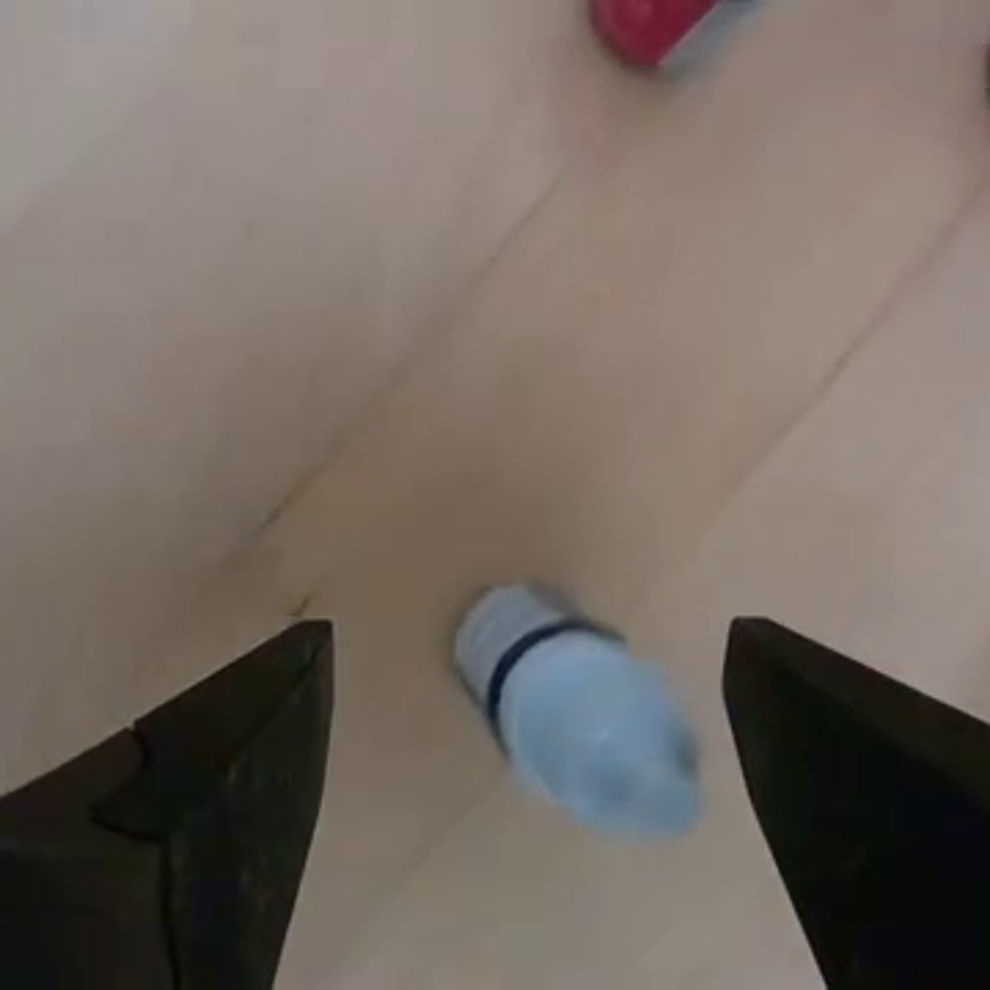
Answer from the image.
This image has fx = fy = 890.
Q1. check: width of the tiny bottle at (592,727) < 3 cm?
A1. yes

